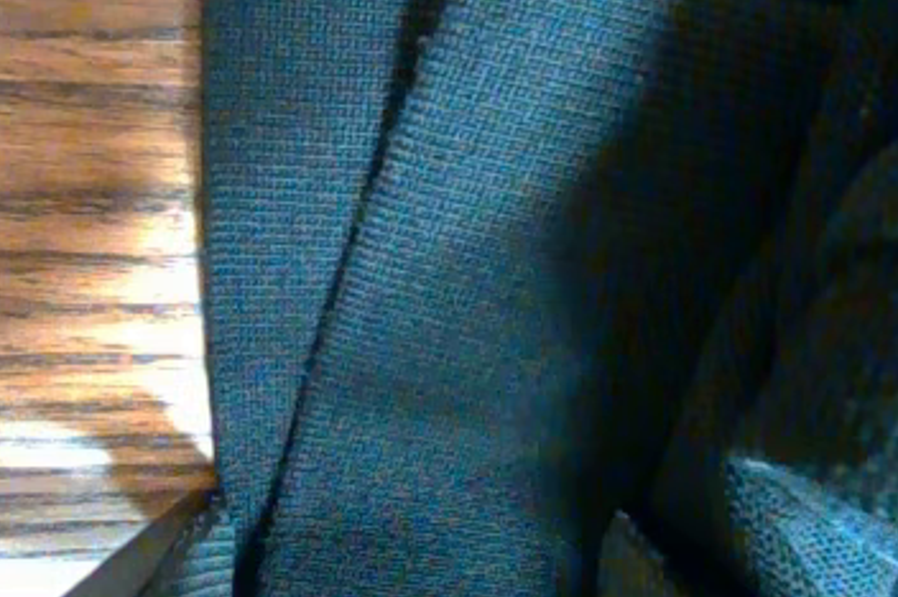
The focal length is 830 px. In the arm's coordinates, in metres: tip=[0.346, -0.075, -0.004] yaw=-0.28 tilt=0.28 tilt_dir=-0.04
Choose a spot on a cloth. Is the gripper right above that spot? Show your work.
Cloth: pixel (715, 174)
Going straight down, the gripper lands at: (414, 537)
Gap right in the picture ≈ 0.030 m
Gap up in the picture ≈ 0.043 m
Picture right, in the arm's axes = (cos(yaw), sin(yaw)) = (cos(-0.28), sin(-0.28)) = (0.961, -0.276)
Picture up, in the arm's axes = (-sin(yaw), cos(yaw)) = (0.276, 0.961)
Move = gap right × picture right + gap up × picture up = 0.030 × (0.961, -0.276) + 0.043 × (0.276, 0.961) = (0.041, 0.033) m
Target = tip + move = (0.346, -0.075) + (0.041, 0.033) = (0.387, -0.042) m
Length of the move = √(0.041² + 0.033²) = 0.053 m
Lined up (within 0.02 m)? 0.053 ≥ 0.02, so no
